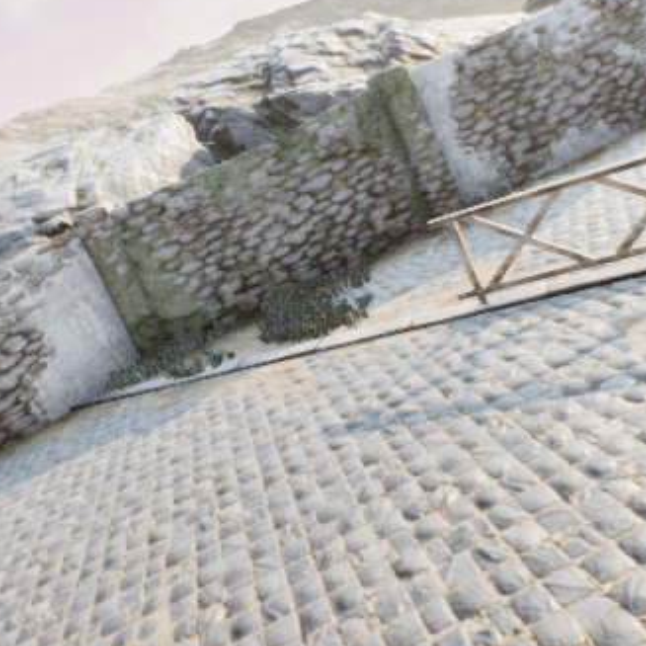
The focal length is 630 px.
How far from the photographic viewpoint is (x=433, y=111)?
40.0 feet

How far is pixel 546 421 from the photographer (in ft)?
18.5

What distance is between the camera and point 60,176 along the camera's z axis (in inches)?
543

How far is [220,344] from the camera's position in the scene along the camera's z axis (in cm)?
1160

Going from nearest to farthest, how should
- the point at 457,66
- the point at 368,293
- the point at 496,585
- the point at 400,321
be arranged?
the point at 496,585 → the point at 400,321 → the point at 368,293 → the point at 457,66

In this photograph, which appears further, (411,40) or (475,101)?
(411,40)

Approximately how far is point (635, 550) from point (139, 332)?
9467mm

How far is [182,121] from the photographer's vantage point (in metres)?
16.2

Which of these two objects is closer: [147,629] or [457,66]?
[147,629]

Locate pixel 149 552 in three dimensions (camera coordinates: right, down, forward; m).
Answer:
(-1.69, 2.13, 6.30)

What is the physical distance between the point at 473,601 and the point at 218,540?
2.52 metres

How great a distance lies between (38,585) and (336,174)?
840cm

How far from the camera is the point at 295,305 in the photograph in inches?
433

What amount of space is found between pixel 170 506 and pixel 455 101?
9.24 meters

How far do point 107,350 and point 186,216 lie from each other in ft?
9.75

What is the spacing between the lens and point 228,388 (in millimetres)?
9409

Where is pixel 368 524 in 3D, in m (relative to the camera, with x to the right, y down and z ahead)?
(0.32, 1.54, 5.38)

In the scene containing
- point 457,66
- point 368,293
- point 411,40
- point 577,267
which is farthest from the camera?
point 411,40

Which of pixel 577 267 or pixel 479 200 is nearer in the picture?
pixel 577 267

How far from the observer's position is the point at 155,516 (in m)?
6.87

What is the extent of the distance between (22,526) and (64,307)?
180 inches

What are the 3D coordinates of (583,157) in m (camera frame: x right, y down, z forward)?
(5.15, -3.39, 12.90)

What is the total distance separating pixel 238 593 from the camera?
17.2ft
